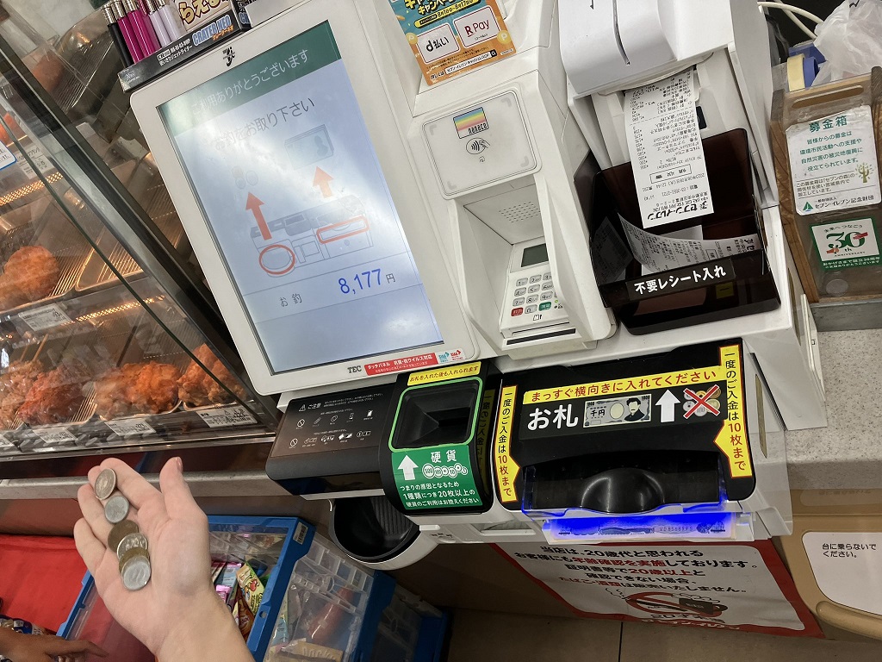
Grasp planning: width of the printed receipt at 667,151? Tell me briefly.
5.5 cm
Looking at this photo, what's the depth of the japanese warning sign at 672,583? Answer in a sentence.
The camera is 106.7 cm from the japanese warning sign at 672,583.
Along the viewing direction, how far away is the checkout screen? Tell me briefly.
83.2 cm, roughly.
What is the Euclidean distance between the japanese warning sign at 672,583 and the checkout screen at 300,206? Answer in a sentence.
I get 61.7 cm.
